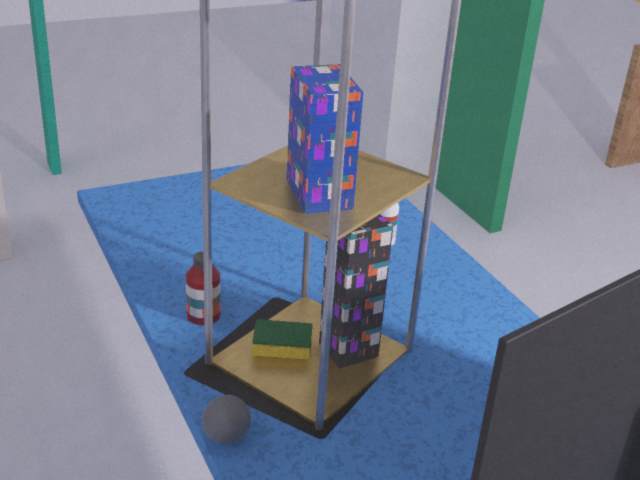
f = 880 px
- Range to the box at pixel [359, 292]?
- Around 4.3 feet
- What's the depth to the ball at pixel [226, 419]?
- Around 3.9 feet
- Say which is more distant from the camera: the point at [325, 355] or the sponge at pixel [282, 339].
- The sponge at pixel [282, 339]
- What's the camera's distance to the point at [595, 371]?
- Around 2.7 feet
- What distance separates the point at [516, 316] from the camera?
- Around 5.0 feet
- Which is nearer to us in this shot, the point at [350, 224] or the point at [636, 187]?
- The point at [350, 224]
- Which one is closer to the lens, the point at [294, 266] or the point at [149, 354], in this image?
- The point at [294, 266]
